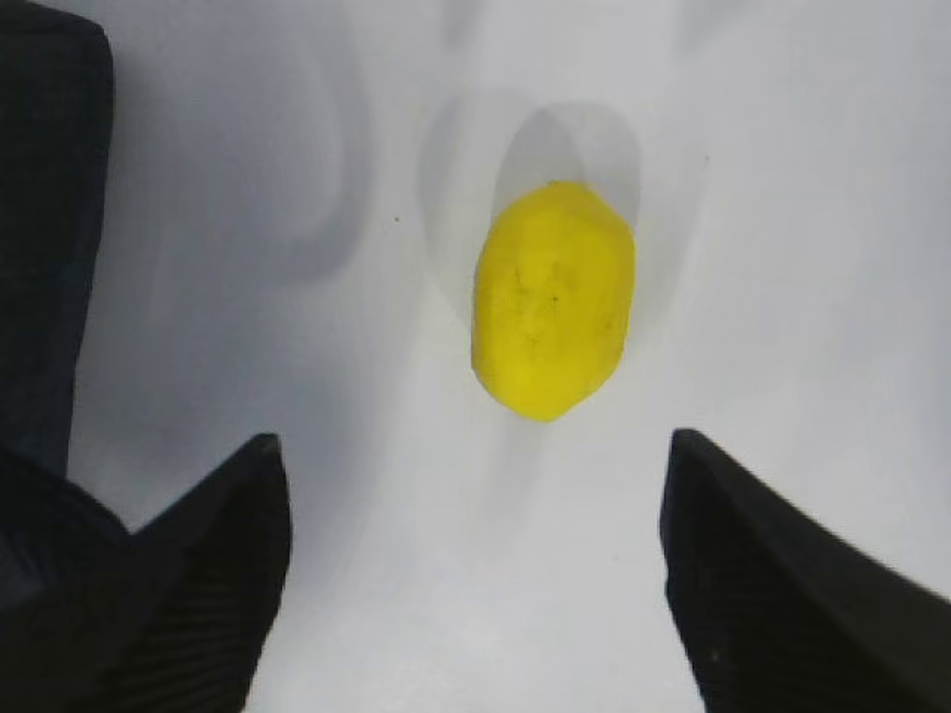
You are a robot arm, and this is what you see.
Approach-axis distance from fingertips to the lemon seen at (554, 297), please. That'd be 0.079 m.
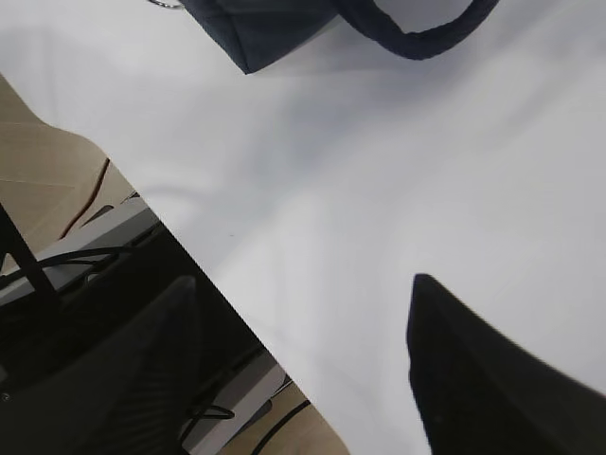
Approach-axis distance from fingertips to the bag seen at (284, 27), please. That'd be 0.194 m.
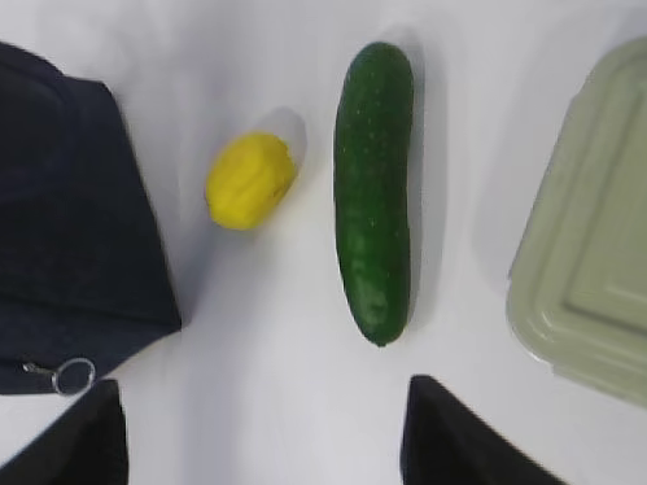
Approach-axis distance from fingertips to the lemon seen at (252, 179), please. That'd be 0.284 m.
